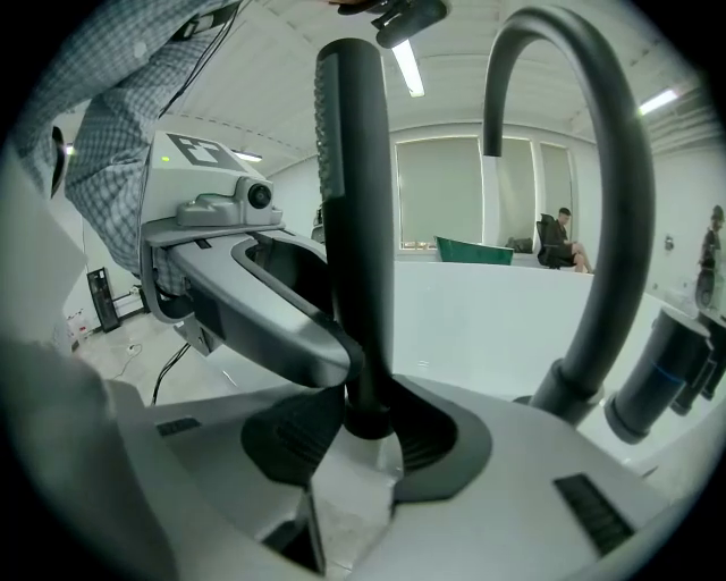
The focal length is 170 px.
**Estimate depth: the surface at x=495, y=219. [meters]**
about 2.469 meters

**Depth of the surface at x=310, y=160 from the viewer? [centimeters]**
about 356.0 centimeters

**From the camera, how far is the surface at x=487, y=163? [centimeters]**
about 220.1 centimeters

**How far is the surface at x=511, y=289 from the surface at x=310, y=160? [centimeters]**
about 480.1 centimeters

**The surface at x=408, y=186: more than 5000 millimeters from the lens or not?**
no

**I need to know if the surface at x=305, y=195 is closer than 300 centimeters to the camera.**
no

